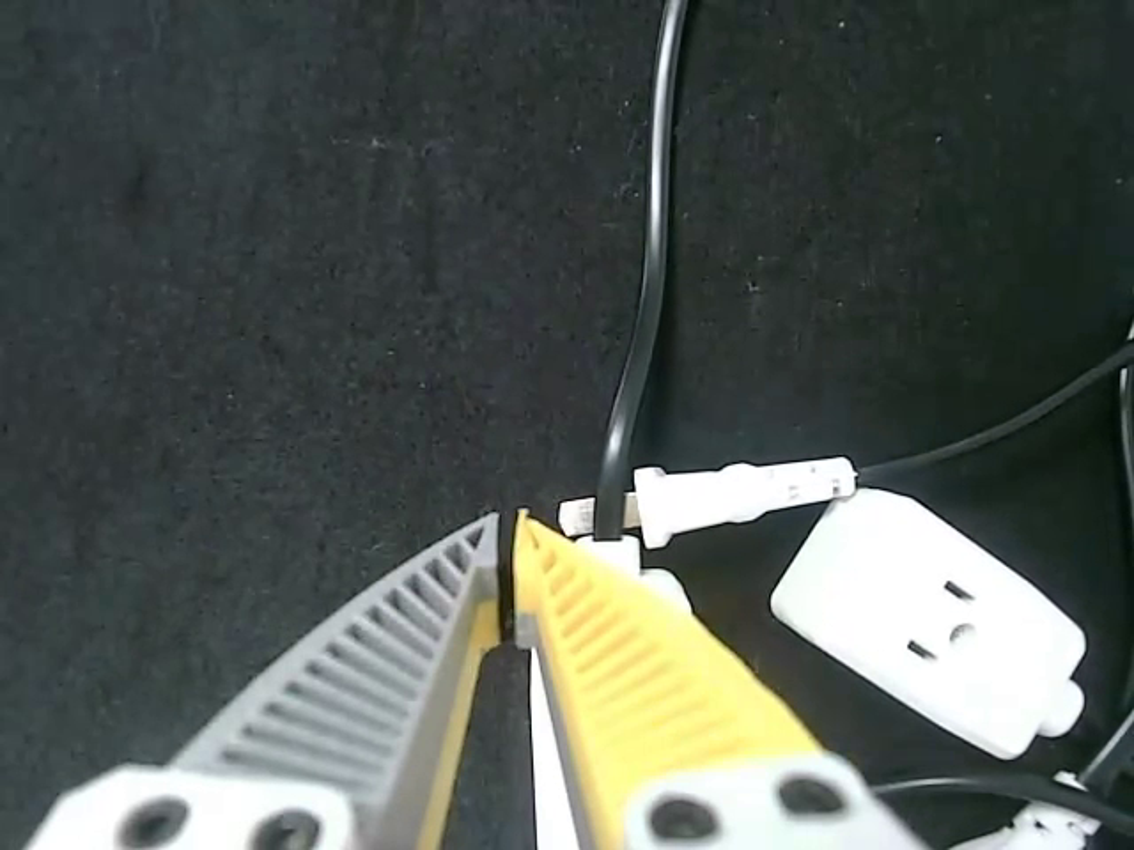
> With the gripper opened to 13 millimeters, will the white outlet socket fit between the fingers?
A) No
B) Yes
A) No
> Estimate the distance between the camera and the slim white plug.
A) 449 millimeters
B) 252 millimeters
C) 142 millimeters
C) 142 millimeters
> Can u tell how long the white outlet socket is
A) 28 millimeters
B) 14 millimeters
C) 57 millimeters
C) 57 millimeters
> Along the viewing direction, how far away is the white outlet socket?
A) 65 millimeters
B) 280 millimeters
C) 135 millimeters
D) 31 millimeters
C) 135 millimeters
